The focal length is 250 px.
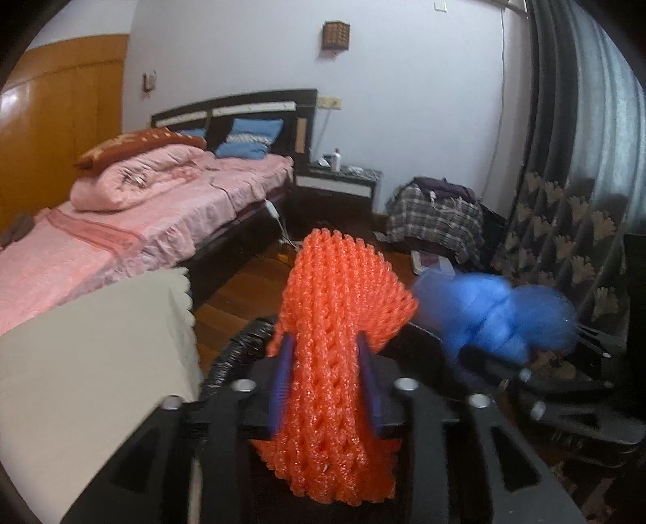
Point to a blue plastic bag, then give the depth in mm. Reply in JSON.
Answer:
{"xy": [493, 319], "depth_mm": 131}

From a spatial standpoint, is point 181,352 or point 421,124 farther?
point 421,124

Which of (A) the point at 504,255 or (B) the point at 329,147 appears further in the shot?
(B) the point at 329,147

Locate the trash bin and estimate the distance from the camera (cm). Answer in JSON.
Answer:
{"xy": [238, 355], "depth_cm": 24.6}

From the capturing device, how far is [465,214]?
1.29m

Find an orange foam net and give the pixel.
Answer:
(335,343)

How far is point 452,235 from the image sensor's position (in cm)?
136.7

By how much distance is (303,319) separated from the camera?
0.369 feet

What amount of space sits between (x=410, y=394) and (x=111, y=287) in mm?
508

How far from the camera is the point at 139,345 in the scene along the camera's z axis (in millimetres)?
268

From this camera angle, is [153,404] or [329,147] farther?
[329,147]

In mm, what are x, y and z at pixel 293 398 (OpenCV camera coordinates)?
(-11, 48, 87)

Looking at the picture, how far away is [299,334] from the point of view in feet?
0.35

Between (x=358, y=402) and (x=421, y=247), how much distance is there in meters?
1.54

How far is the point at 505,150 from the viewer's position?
1.14 m

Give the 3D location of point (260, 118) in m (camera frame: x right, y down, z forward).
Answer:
(-0.468, -1.161, 1.533)

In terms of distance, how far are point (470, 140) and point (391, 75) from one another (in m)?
0.68

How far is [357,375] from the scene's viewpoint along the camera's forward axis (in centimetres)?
9.2

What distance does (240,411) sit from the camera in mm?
66

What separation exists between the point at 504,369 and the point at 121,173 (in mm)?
1281
